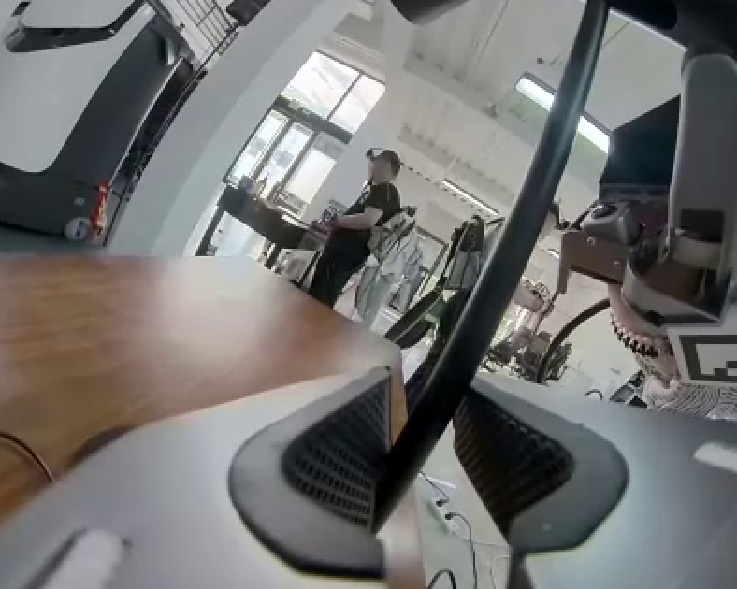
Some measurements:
the spot at pixel x=225, y=376 observed depth: 15.4 inches
3D distance between the spot at pixel x=459, y=333 and the spot at pixel x=201, y=14: 292.4 inches
the lamp stem at x=545, y=172 depth: 2.9 inches
depth of the spot at pixel x=328, y=62: 186.8 inches
farther one between the spot at pixel x=592, y=221 and the spot at pixel x=201, y=14: the spot at pixel x=201, y=14
